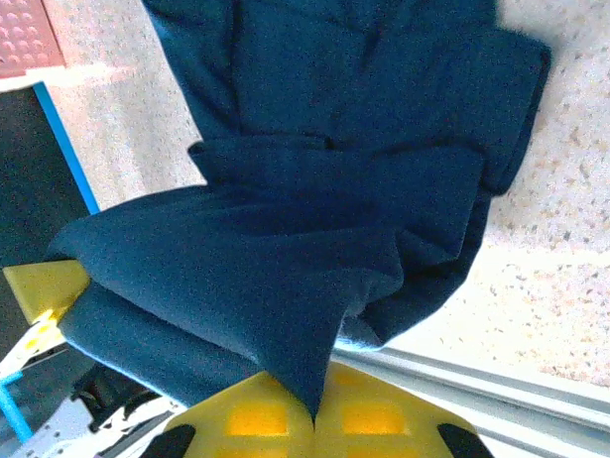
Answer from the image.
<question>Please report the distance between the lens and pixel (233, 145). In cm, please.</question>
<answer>28.3 centimeters</answer>
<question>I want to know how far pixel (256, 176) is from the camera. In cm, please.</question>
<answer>27.8 centimeters</answer>
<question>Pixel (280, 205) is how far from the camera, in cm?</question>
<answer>23.9 centimeters</answer>
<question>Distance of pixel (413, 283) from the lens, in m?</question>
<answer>0.195 meters</answer>
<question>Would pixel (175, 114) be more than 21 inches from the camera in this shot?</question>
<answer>nope</answer>
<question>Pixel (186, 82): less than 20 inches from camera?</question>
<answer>yep</answer>
